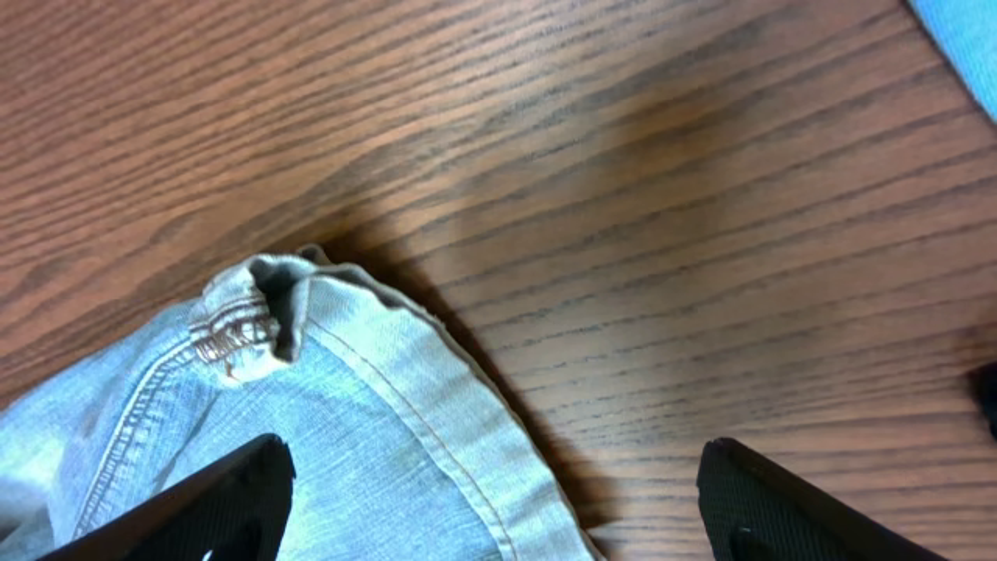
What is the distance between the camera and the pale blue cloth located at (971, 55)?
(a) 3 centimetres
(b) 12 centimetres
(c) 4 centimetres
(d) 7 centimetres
b
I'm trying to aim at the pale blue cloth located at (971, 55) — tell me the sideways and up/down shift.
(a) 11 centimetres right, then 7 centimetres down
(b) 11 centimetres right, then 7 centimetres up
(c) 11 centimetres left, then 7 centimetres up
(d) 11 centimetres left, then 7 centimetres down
b
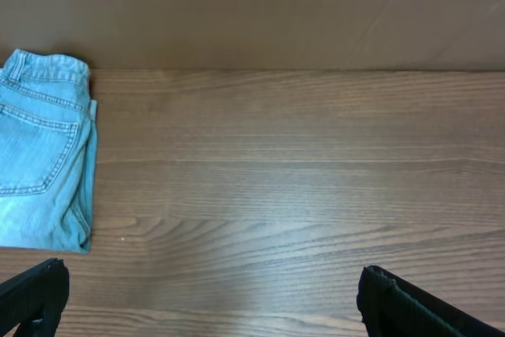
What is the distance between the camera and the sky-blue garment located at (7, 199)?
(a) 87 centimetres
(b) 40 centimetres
b
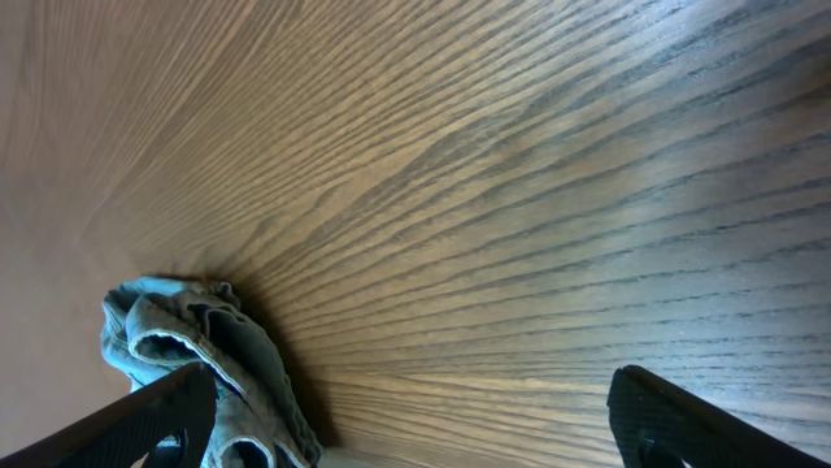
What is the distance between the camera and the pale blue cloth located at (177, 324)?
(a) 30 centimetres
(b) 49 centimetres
a
